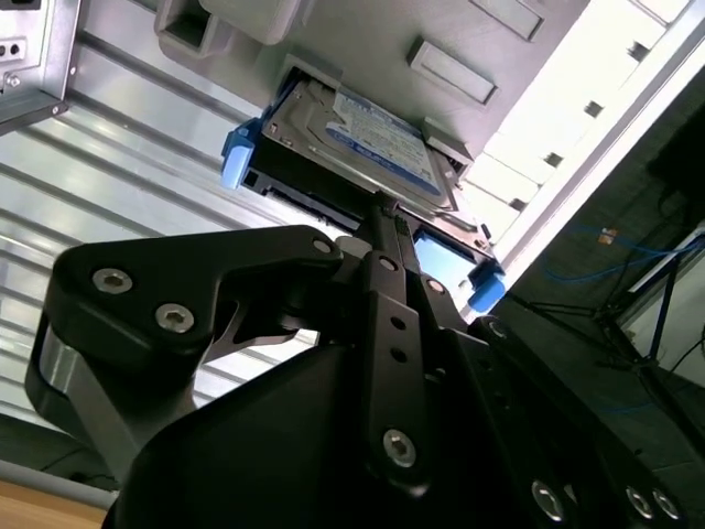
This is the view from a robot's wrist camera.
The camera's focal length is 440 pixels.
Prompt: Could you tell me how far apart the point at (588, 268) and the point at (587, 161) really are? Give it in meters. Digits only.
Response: 1.114

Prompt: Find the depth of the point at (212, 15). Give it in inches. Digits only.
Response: 8.9

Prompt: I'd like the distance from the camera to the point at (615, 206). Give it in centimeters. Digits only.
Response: 118.8

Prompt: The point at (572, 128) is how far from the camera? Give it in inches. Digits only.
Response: 11.7

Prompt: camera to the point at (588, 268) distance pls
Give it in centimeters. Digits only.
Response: 128.2

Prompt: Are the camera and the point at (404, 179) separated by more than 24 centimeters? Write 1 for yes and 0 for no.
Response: 0

